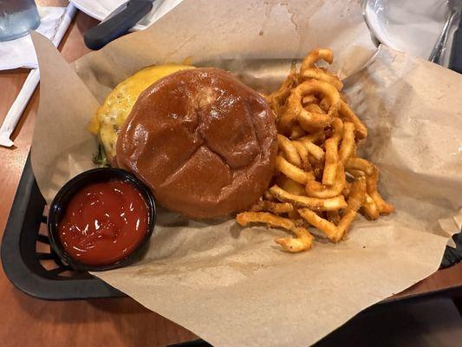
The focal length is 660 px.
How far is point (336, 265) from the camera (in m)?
0.41
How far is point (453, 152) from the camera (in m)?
0.46
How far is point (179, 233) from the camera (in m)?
0.47
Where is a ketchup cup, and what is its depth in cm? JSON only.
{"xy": [101, 219], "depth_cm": 43.2}
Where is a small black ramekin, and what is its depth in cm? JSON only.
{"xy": [77, 186], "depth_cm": 44.0}
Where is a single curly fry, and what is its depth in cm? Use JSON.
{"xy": [309, 200], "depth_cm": 44.6}
